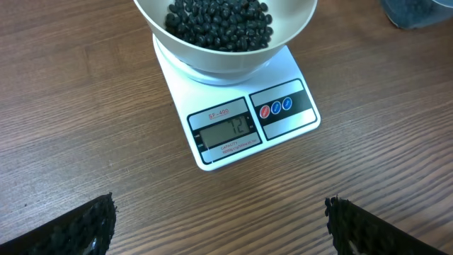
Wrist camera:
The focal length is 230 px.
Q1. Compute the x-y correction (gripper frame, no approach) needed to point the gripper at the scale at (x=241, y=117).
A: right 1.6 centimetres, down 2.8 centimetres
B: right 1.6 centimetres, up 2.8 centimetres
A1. A

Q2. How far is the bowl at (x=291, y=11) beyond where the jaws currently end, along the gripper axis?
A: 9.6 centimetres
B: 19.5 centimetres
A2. B

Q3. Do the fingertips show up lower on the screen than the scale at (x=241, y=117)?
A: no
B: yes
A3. B

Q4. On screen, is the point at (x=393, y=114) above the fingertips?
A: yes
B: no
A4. A

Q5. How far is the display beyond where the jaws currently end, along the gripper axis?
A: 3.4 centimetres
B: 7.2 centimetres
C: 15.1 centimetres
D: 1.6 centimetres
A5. C

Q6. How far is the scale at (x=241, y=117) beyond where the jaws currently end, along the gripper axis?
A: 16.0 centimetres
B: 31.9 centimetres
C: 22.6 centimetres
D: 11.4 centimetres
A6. A

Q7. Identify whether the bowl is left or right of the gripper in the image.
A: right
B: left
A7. A

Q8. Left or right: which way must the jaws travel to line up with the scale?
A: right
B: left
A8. A

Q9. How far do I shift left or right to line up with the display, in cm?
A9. Right 0.5 centimetres.

